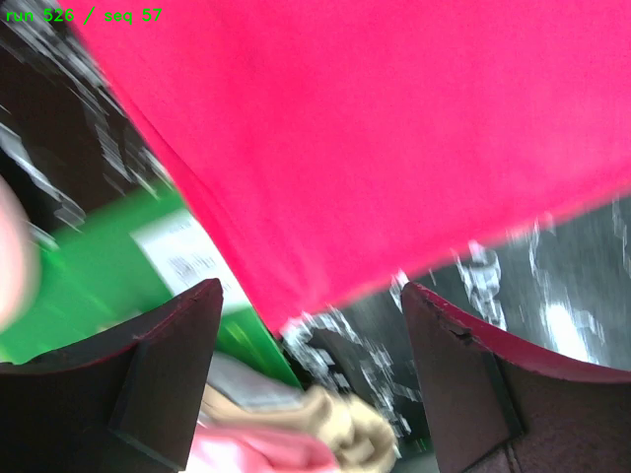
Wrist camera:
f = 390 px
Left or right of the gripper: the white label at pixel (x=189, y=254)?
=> left
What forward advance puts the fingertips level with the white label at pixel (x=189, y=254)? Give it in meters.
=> 0.080 m
